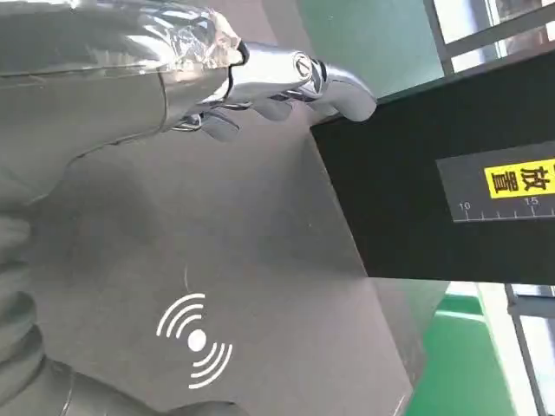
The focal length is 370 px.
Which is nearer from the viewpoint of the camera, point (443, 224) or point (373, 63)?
point (443, 224)

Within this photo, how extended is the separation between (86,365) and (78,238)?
63mm

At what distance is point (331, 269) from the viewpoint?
1.072 feet

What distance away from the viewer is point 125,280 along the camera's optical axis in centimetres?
20.2

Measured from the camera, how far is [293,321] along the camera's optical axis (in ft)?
0.943

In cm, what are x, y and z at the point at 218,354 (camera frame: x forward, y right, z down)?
(23.8, -3.8, 9.4)

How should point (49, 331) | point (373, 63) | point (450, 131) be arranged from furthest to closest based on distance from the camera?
point (373, 63) > point (450, 131) > point (49, 331)

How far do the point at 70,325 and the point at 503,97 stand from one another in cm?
27.0

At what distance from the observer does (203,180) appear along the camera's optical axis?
244 mm

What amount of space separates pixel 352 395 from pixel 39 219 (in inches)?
11.34

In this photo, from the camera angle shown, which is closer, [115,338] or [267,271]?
[115,338]

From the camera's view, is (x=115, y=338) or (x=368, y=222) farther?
(x=368, y=222)

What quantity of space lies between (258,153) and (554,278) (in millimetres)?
225

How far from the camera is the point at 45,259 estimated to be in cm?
17.7

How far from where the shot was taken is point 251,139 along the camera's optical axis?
0.276 meters

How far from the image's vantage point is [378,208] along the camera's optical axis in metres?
0.315

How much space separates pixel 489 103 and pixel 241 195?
0.170 m

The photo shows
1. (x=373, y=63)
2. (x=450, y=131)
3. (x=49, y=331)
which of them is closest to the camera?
(x=49, y=331)

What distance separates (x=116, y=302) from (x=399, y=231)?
0.223 meters

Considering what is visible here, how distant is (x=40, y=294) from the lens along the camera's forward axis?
0.174 m

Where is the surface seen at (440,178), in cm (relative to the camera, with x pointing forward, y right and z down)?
(26.7, 11.9, -2.2)

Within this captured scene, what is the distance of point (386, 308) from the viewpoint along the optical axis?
38.3 centimetres

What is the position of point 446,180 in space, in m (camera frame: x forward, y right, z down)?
(0.265, 0.122, -0.020)
